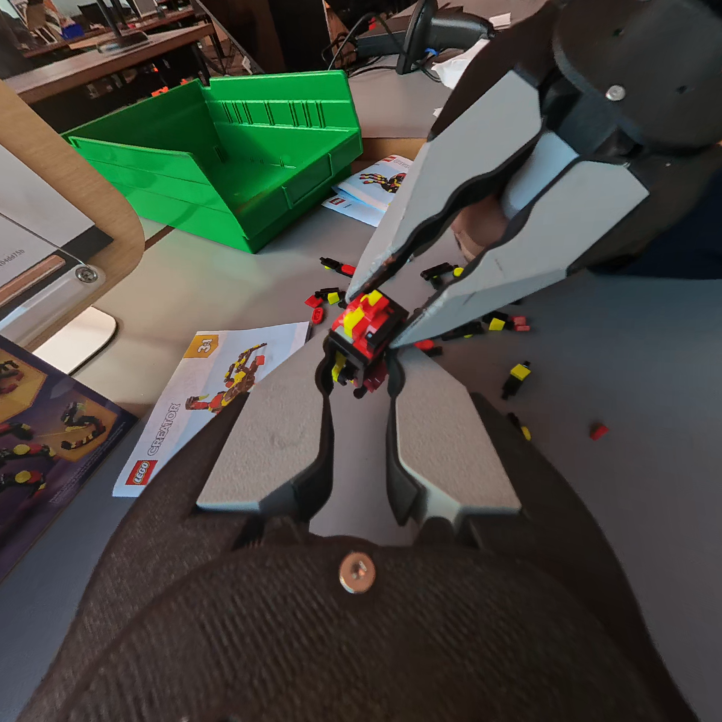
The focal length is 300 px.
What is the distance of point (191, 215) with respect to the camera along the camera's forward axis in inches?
13.14

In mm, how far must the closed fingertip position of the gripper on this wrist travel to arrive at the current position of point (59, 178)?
260

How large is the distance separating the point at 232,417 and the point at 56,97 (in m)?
1.915

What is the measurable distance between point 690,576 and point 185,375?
0.995 ft

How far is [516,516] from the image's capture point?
2.44 inches

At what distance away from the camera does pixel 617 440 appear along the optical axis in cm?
16.1

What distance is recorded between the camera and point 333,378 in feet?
0.407

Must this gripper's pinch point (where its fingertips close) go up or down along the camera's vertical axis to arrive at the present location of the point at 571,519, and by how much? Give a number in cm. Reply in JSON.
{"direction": "down", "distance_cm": 4.7}

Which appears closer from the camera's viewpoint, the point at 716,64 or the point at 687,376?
the point at 716,64

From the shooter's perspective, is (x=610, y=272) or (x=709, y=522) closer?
(x=709, y=522)

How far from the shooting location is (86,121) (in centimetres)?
128.8

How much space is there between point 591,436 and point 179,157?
14.04 inches

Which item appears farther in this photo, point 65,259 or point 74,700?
point 65,259

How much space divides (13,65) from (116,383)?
2.662m

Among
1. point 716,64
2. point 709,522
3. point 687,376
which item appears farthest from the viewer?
point 687,376

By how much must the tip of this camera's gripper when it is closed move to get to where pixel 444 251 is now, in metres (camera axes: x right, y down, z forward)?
(0.077, -0.087, 0.128)

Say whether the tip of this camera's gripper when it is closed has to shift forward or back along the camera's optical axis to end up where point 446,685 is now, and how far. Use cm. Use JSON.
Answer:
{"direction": "back", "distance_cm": 11.3}

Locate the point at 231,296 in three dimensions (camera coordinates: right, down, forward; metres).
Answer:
(-0.124, -0.062, 0.291)

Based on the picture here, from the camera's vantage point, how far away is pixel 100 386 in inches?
9.70

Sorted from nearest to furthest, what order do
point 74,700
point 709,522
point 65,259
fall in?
point 74,700 → point 709,522 → point 65,259

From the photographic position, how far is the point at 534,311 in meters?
0.221

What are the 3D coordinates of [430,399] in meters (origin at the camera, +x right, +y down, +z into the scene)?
(0.021, 0.012, 0.091)

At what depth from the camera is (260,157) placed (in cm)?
47.4

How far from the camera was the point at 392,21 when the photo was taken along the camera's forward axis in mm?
714

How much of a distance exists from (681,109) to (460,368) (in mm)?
142

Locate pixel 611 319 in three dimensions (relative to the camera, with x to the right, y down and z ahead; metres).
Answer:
(0.171, -0.028, 0.207)

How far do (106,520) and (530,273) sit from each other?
254 mm
